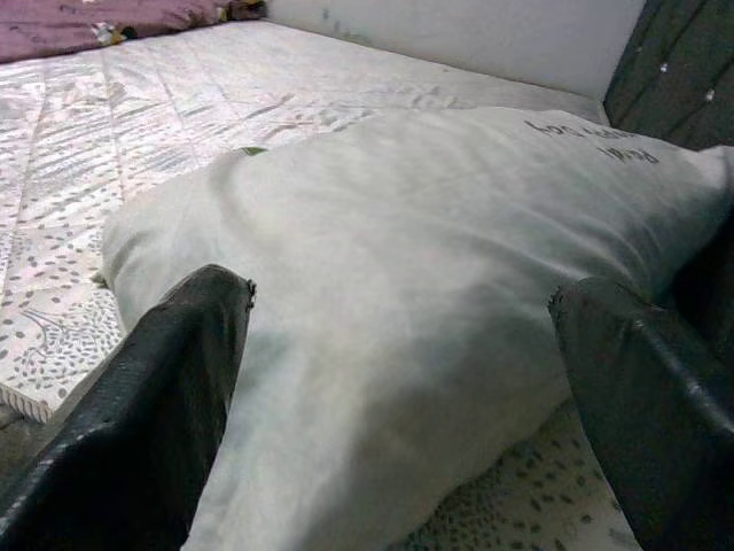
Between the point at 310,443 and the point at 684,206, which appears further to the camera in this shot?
the point at 684,206

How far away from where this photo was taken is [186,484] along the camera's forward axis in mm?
70

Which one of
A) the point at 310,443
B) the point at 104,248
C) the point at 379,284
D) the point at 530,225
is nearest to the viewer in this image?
the point at 310,443

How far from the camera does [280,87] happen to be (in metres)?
0.96

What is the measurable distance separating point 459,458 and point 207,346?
16.8cm

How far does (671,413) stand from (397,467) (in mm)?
134

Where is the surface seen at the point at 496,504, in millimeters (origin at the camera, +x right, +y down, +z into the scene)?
(84, 150, 303)

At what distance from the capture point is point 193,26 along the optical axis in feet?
4.14

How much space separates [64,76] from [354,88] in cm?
54.9

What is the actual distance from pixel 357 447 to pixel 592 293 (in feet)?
0.38

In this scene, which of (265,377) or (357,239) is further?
(357,239)

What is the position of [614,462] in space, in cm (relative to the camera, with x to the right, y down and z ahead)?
(4.2, 3.2, 8.0)

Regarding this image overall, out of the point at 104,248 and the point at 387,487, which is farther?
the point at 104,248

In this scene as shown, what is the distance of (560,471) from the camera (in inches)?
12.93

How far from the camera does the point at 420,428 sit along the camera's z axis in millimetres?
191

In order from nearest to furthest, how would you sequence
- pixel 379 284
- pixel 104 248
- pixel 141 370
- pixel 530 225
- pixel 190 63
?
pixel 141 370 < pixel 379 284 < pixel 530 225 < pixel 104 248 < pixel 190 63

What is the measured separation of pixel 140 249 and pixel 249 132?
492 mm

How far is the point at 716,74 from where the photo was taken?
0.62 metres

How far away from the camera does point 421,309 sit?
21.4cm

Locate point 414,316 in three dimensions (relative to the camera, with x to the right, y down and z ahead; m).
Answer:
(0.022, 0.020, 0.210)

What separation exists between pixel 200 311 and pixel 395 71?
49.14 inches

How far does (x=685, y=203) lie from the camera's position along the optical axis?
0.42 m

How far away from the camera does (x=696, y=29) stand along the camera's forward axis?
742mm
